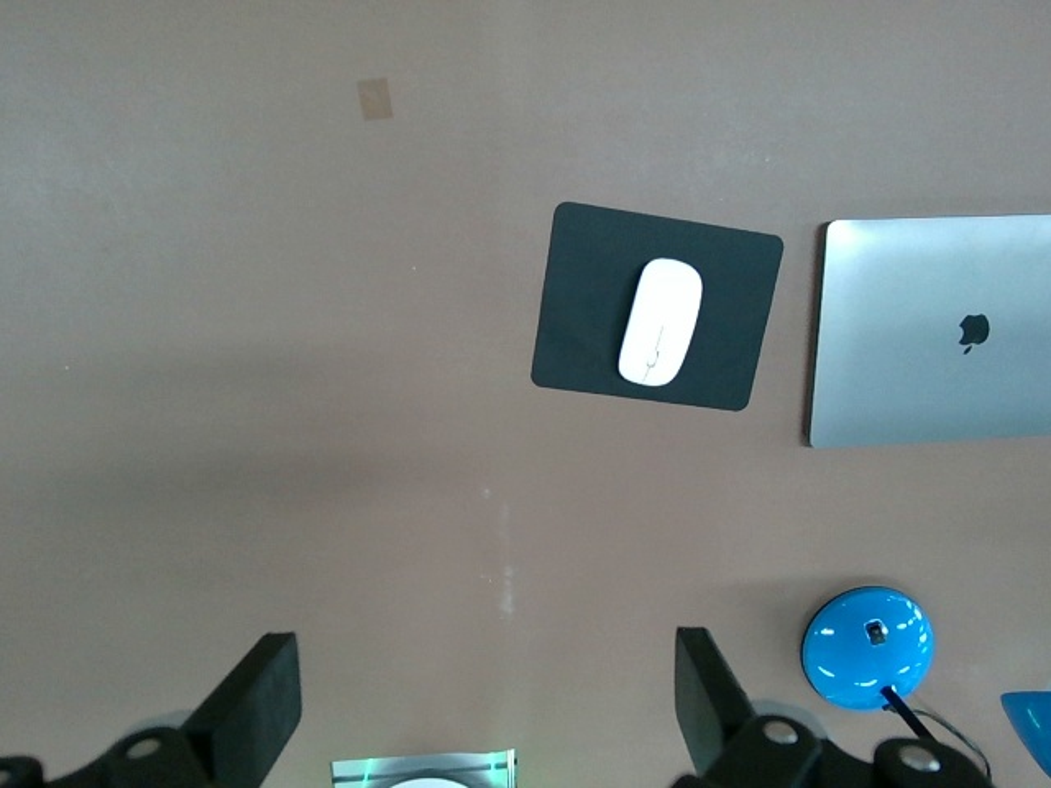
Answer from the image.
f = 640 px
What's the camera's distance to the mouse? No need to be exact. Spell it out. Fifty-five centimetres.
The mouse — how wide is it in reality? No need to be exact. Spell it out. Six centimetres.
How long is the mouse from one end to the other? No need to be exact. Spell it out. Eleven centimetres.
